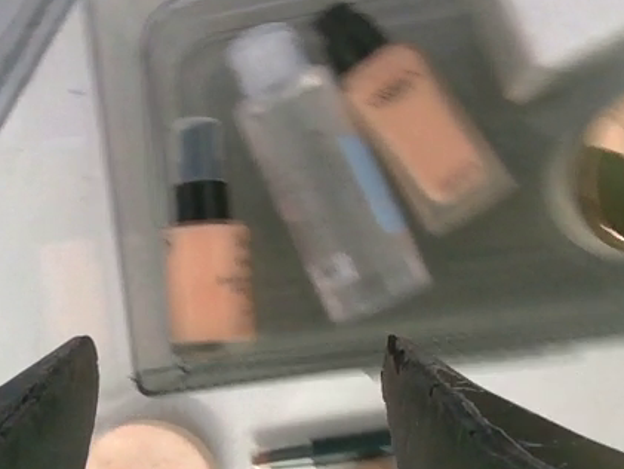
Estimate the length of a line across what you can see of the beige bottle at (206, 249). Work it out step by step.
Actual size: about 9.1 cm
Endpoints: (200, 117), (212, 344)
Size in the image = sqrt((212 - 200)^2 + (344 - 117)^2) = 227 px
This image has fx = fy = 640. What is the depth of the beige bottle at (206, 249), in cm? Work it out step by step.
Distance = focal length * actual size / size in the image = 640 * 9.1 / 227 = 25.7 cm
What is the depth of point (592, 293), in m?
0.35
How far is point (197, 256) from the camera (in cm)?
24.4
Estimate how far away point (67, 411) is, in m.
0.12
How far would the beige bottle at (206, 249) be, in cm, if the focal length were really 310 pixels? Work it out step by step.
Distance = focal length * actual size / size in the image = 310 * 9.1 / 227 = 12.4 cm
